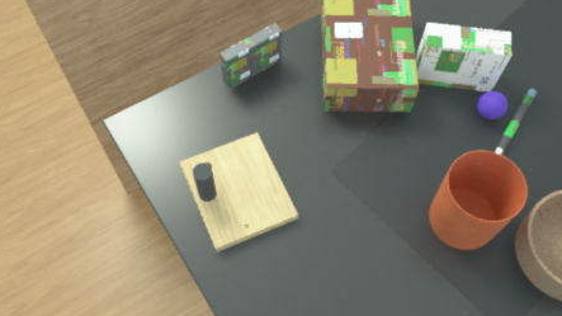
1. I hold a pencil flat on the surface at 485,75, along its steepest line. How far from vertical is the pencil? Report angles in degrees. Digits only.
0
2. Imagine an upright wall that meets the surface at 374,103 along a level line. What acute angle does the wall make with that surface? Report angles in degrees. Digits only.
0
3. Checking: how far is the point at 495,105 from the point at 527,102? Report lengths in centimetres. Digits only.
6.5
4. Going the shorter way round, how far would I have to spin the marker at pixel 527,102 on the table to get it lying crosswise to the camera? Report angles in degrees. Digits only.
57
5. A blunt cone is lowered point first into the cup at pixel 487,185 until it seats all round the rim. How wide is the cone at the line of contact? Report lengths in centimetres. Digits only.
9.0
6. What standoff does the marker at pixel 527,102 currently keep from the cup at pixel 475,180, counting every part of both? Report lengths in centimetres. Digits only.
4.8
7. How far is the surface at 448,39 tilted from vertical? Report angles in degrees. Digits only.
90
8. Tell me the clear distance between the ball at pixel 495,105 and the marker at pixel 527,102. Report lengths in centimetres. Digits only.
1.6
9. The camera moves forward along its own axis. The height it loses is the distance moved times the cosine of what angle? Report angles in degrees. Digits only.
28
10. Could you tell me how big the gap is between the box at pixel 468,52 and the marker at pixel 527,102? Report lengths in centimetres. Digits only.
4.5
